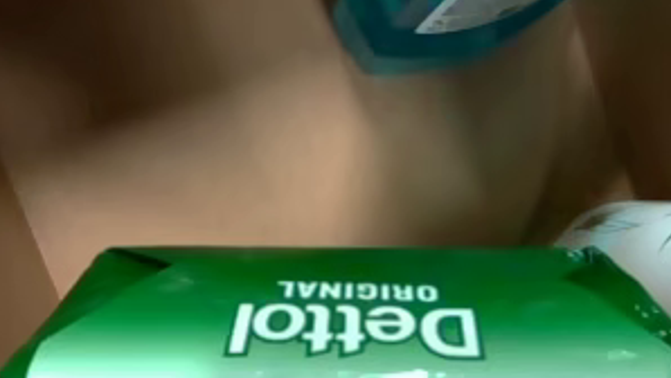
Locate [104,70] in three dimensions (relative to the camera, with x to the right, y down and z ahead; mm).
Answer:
(-67, -34, 217)

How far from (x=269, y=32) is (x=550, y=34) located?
0.090 m

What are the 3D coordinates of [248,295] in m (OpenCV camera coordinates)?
(-0.008, 0.010, 0.065)

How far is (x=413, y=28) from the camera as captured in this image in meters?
0.188

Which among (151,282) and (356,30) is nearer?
(151,282)

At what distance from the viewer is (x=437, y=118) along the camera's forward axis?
23.1 centimetres

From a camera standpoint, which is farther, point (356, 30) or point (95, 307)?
point (356, 30)

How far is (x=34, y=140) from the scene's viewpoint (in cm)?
21.4

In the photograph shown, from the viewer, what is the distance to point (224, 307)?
63 mm

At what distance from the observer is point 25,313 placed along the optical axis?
180 millimetres

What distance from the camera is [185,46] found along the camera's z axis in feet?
0.725

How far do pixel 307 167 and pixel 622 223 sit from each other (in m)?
0.094

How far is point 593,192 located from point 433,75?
0.065 meters

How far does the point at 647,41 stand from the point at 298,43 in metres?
0.101

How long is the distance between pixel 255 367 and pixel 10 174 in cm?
18.0

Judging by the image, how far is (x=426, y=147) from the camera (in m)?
0.230

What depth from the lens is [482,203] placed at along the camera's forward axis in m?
0.232

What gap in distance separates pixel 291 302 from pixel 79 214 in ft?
0.548

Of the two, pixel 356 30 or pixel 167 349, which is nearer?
pixel 167 349

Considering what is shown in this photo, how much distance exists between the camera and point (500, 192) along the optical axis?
0.763 feet

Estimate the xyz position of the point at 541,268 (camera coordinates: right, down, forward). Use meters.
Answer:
(0.020, 0.008, 0.068)
